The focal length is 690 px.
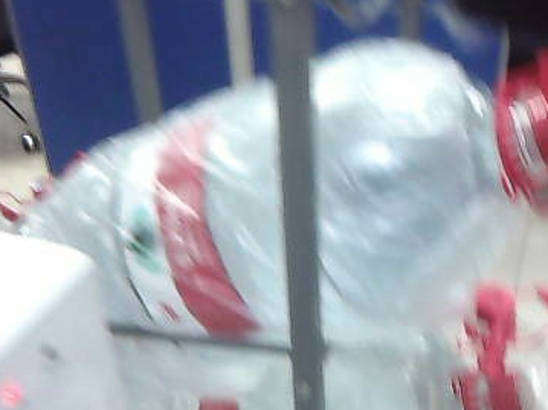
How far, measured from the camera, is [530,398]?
640mm

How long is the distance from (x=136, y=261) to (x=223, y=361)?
11.5 centimetres

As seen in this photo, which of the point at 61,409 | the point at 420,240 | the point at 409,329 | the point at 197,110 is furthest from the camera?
the point at 197,110

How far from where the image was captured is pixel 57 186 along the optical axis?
68.6 cm

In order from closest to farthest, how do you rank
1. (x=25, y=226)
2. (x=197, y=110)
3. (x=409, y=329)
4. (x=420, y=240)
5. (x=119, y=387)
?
(x=119, y=387)
(x=420, y=240)
(x=409, y=329)
(x=197, y=110)
(x=25, y=226)

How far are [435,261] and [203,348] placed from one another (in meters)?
0.229

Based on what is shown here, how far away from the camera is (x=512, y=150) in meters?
0.489

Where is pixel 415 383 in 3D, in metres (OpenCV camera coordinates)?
(0.134, 0.171, 0.645)

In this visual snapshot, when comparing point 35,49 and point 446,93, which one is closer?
point 446,93

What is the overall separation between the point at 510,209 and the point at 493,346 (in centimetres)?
15.9

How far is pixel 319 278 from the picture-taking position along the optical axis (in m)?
0.479

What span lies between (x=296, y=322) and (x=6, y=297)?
23.8 centimetres

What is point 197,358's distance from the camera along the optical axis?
611 millimetres

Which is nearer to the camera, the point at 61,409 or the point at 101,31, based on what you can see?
the point at 61,409

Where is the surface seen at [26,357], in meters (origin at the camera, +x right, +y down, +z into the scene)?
(-0.097, 0.061, 0.290)

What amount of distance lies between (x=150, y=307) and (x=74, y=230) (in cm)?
11.1

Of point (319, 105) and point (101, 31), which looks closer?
point (319, 105)

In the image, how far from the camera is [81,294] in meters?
0.322

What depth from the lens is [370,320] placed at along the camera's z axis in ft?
1.713

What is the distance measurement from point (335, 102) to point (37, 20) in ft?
5.868

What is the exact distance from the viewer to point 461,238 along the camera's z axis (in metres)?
0.483

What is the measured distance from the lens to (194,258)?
56.6 centimetres

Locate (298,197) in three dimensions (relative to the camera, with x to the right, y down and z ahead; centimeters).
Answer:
(1.6, -0.5, 45.2)
